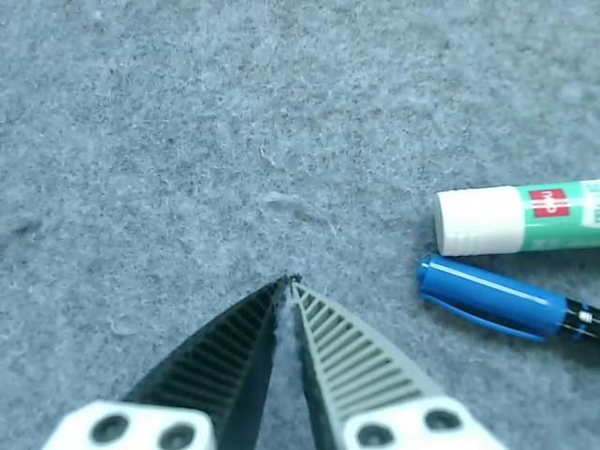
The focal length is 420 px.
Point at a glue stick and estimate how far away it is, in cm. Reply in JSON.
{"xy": [502, 219], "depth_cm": 11.9}
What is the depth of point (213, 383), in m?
0.087
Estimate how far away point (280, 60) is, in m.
0.163
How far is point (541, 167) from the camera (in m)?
0.137
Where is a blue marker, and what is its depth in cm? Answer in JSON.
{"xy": [516, 308], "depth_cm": 12.2}
